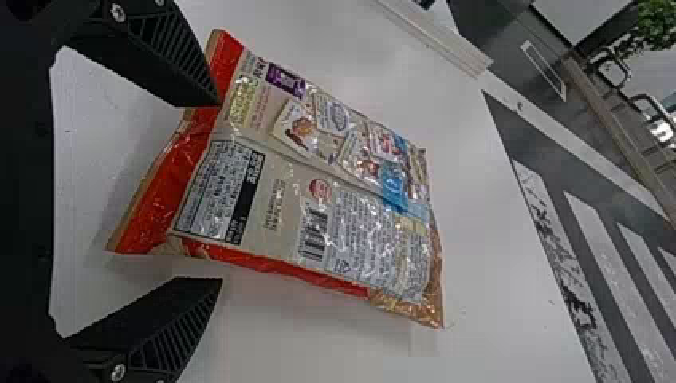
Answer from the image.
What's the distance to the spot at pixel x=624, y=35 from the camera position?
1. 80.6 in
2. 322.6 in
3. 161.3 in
2
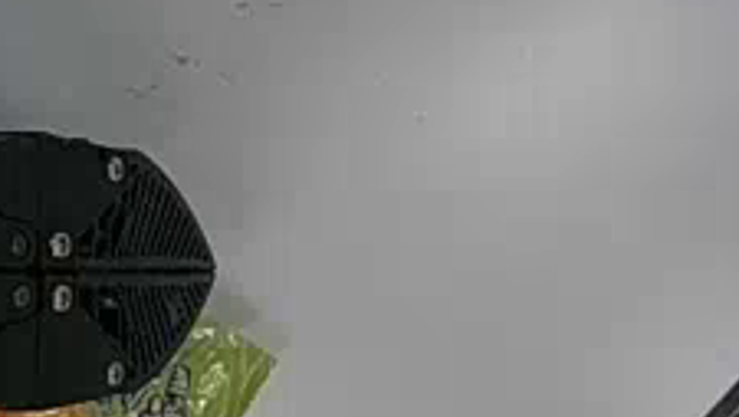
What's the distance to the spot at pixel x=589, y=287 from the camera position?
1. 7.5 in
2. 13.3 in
2
